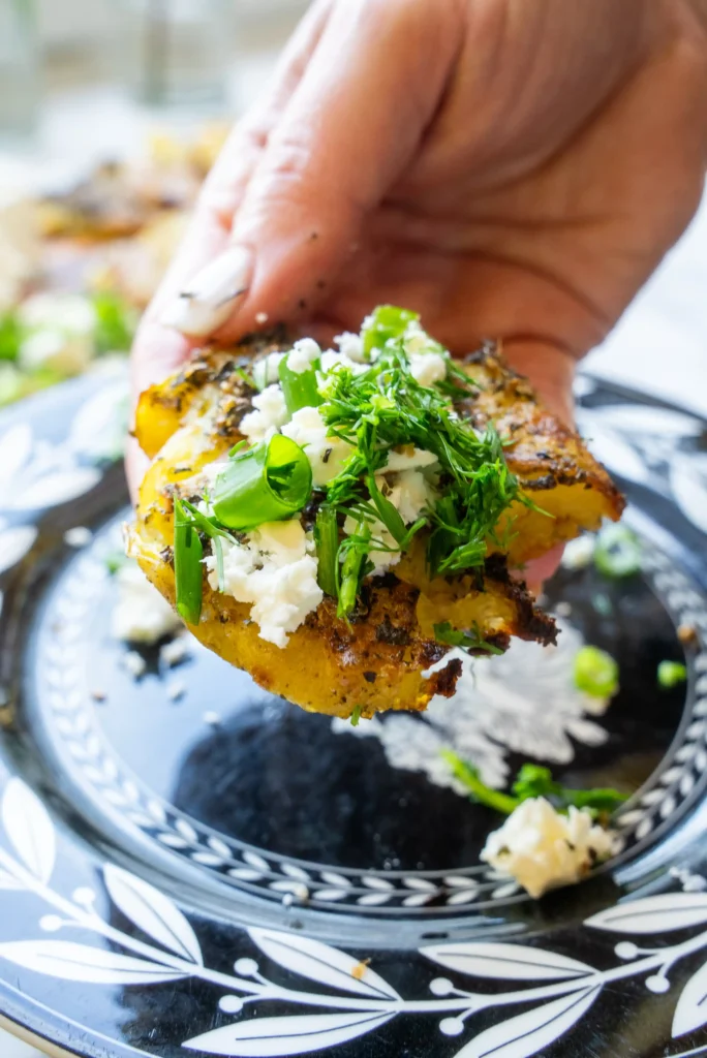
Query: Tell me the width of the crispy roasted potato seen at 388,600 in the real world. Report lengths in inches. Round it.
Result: Something like 3 in.
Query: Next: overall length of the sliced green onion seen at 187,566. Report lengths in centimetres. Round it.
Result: I'd say 2 cm.
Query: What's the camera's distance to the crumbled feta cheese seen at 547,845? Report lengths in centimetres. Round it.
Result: Approximately 25 cm.
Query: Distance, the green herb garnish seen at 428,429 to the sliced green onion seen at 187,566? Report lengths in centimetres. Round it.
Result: Around 4 cm.
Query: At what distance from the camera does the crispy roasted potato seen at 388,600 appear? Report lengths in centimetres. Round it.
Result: Roughly 23 cm from the viewpoint.
